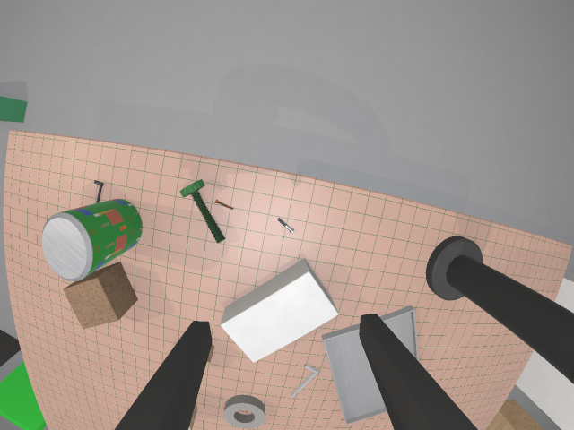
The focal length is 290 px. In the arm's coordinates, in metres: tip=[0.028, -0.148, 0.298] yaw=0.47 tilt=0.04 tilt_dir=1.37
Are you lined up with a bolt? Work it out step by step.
Bolt: at (285, 225)
Spot straight below the gripper: (275, 223)
Offset right in the image ≈ 0.012 m
Offset up in the image ≈ -0.003 m
Image right, in the arm's axes = (cos(yaw), sin(yaw)) = (cos(0.47), sin(0.47)) = (0.892, 0.453)
Image up, in the arm's axes = (-sin(yaw), cos(yaw)) = (-0.453, 0.892)
Move = offset right × image right + offset up × image up = 0.012 × (0.892, 0.453) + (-0.003) × (-0.453, 0.892) = (0.012, 0.003) m
Goal = tip + move = (0.028, -0.148) + (0.012, 0.003) = (0.040, -0.145) m
Distance to move = √(0.012² + 0.003²) = 0.012 m
Lined up (within 0.02 m)? 0.012 < 0.02, so yes
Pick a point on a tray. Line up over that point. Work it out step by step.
Tray: at (356, 366)
Spot straight below the gripper: (275, 223)
Offset right in the image ≈ 0.106 m
Offset up in the image ≈ -0.219 m
Image right, in the arm's axes = (cos(yaw), sin(yaw)) = (cos(0.47), sin(0.47)) = (0.892, 0.453)
Image up, in the arm's axes = (-sin(yaw), cos(yaw)) = (-0.453, 0.892)
Move = offset right × image right + offset up × image up = 0.106 × (0.892, 0.453) + (-0.219) × (-0.453, 0.892) = (0.194, -0.147) m
Goal = tip + move = (0.028, -0.148) + (0.194, -0.147) = (0.222, -0.295) m
Distance to move = √(0.194² + (-0.147)²) = 0.243 m
Lined up before the move (within 0.02 m)? 0.243 ≥ 0.02, so no
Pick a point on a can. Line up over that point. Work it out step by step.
Can: at (90, 236)
Spot straight below the gripper: (275, 223)
Offset right in the image ≈ -0.165 m
Offset up in the image ≈ 0.017 m, after correcting for the viewing angle (in raw pixels, the point is below the landing spot)
Image right, in the arm's axes = (cos(yaw), sin(yaw)) = (cos(0.47), sin(0.47)) = (0.892, 0.453)
Image up, in the arm's axes = (-sin(yaw), cos(yaw)) = (-0.453, 0.892)
Move = offset right × image right + offset up × image up = -0.165 × (0.892, 0.453) + 0.017 × (-0.453, 0.892) = (-0.155, -0.060) m
Goal = tip + move = (0.028, -0.148) + (-0.155, -0.060) = (-0.127, -0.208) m
Distance to move = √((-0.155)² + (-0.060)²) = 0.166 m
Lined up before the move (within 0.02 m)? 0.166 ≥ 0.02, so no
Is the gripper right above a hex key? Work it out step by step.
Hex key: at (100, 190)
Spot straight below the gripper: (275, 223)
Offset right in the image ≈ -0.222 m
Offset up in the image ≈ 0.052 m
Image right, in the arm's axes = (cos(yaw), sin(yaw)) = (cos(0.47), sin(0.47)) = (0.892, 0.453)
Image up, in the arm's axes = (-sin(yaw), cos(yaw)) = (-0.453, 0.892)
Move = offset right × image right + offset up × image up = -0.222 × (0.892, 0.453) + 0.052 × (-0.453, 0.892) = (-0.222, -0.054) m
Goal = tip + move = (0.028, -0.148) + (-0.222, -0.054) = (-0.194, -0.202) m
Distance to move = √((-0.222)² + (-0.054)²) = 0.228 m
Lined up (within 0.02 m)? 0.228 ≥ 0.02, so no
